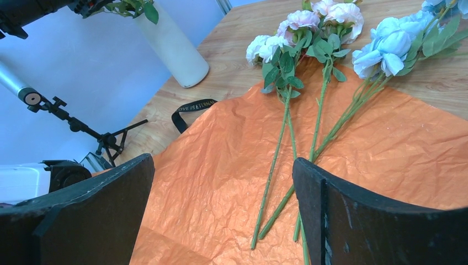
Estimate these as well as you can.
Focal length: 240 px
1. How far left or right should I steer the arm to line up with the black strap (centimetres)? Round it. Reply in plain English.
The off-center distance of the black strap from the gripper centerline is 7 centimeters to the left.
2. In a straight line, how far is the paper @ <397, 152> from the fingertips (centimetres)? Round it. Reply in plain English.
The paper lies roughly 25 centimeters from the fingertips.
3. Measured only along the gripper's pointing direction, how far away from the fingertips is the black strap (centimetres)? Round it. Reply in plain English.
The fingertips would draw level with the black strap after a forward move of 33 centimeters.
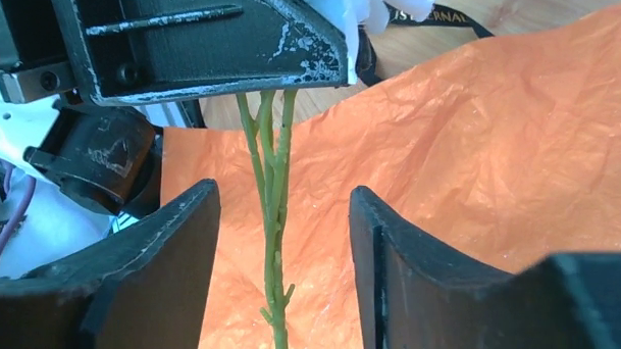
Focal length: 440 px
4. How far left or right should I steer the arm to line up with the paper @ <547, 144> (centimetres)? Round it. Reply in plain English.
The off-center distance of the paper @ <547, 144> from the gripper centerline is 18 centimeters to the right.
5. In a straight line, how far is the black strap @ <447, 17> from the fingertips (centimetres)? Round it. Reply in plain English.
The black strap @ <447, 17> lies roughly 32 centimeters from the fingertips.
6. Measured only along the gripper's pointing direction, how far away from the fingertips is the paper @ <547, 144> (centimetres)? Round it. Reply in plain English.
The fingertips would draw level with the paper @ <547, 144> after a forward move of 11 centimeters.
